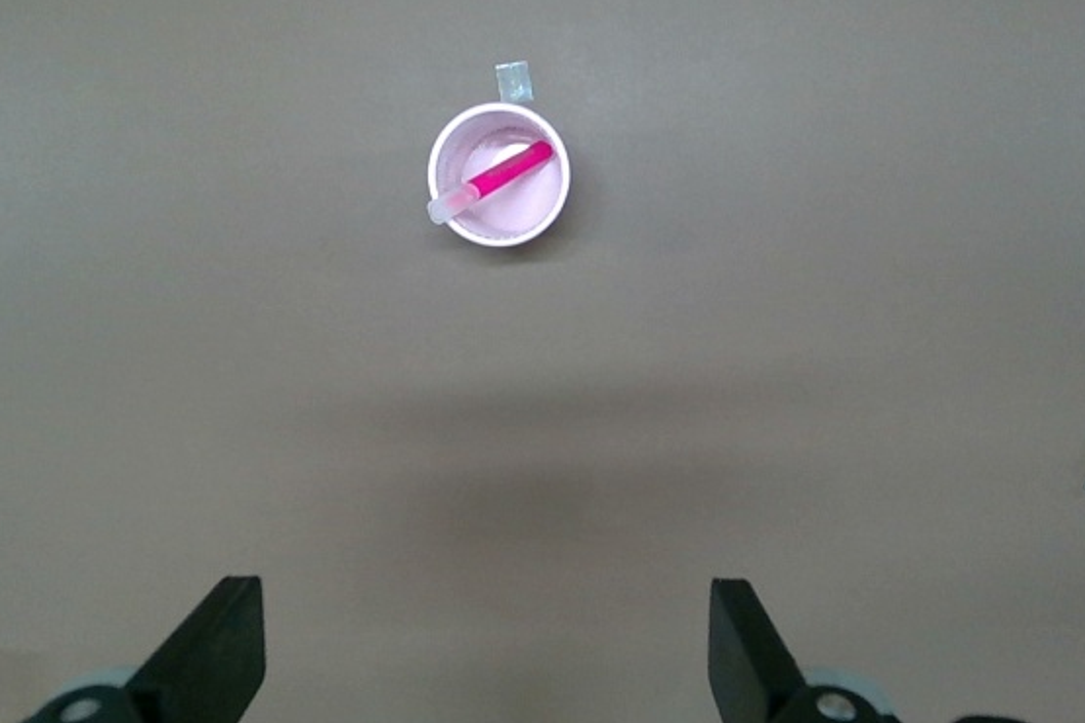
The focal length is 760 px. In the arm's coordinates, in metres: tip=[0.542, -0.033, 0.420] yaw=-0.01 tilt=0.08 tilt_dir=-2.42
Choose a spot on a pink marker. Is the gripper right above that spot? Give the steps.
Pink marker: pixel (538, 153)
Going straight down, the gripper lands at: (559, 311)
Gap right in the picture ~ -0.011 m
Gap up in the picture ~ 0.117 m
Picture right, in the arm's axes = (cos(yaw), sin(yaw)) = (cos(-0.01), sin(-0.01)) = (1.000, -0.010)
Picture up, in the arm's axes = (-sin(yaw), cos(yaw)) = (0.010, 1.000)
Move = gap right * picture right + gap up * picture up = -0.011 * (1.000, -0.010) + 0.117 * (0.010, 1.000) = (-0.010, 0.117) m
Target = tip + move = (0.542, -0.033) + (-0.010, 0.117) = (0.532, 0.084) m
Length of the move = sqrt((-0.010)**2 + 0.117**2) = 0.117 m
Lined up (within 0.02 m)? 0.117 >= 0.02, so no
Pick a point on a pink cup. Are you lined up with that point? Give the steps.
Pink cup: pixel (489, 133)
Going straight down, the gripper lands at: (559, 311)
Gap right in the picture ~ -0.046 m
Gap up in the picture ~ 0.132 m
Picture right, in the arm's axes = (cos(yaw), sin(yaw)) = (cos(-0.01), sin(-0.01)) = (1.000, -0.010)
Picture up, in the arm's axes = (-sin(yaw), cos(yaw)) = (0.010, 1.000)
Move = gap right * picture right + gap up * picture up = -0.046 * (1.000, -0.010) + 0.132 * (0.010, 1.000) = (-0.045, 0.132) m
Target = tip + move = (0.542, -0.033) + (-0.045, 0.132) = (0.497, 0.099) m
Length of the move = sqrt((-0.045)**2 + 0.132**2) = 0.139 m
Lined up (within 0.02 m)? 0.139 >= 0.02, so no
